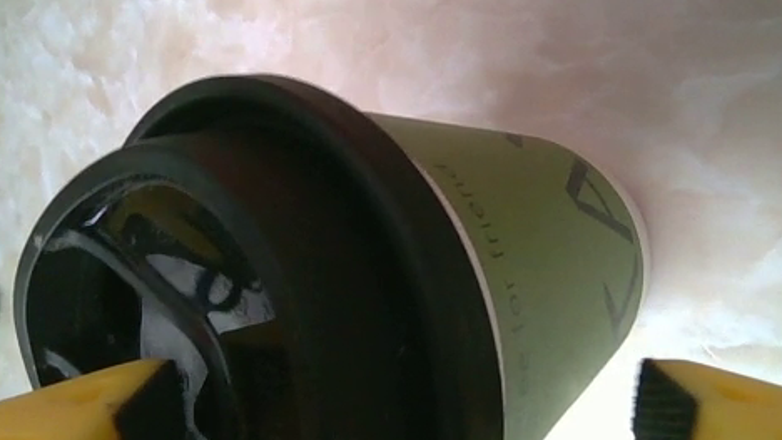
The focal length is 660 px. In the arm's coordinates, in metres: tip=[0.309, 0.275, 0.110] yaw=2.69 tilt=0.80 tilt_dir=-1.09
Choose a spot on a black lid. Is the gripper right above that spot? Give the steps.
Black lid: at (356, 422)
Where the gripper would land: (410, 392)
Error right in the picture ≈ 0.007 m (measured in the arm's xy plane; from this camera angle, the point appears left of the landing spot)
Error up in the picture ≈ 0.004 m
Picture right, in the arm's axes = (cos(yaw), sin(yaw)) = (cos(2.69), sin(2.69)) = (-0.900, 0.436)
Picture up, in the arm's axes = (-sin(yaw), cos(yaw)) = (-0.436, -0.900)
Move = error right · picture right + error up · picture up = 0.007 · (-0.900, 0.436) + 0.004 · (-0.436, -0.900) = (-0.008, -0.001) m
New position = tip + move = (0.309, 0.275) + (-0.008, -0.001) = (0.301, 0.274) m
Length of the move = √((-0.008)² + (-0.001)²) = 0.008 m
Lined up (within 0.02 m)? 0.008 < 0.02, so yes
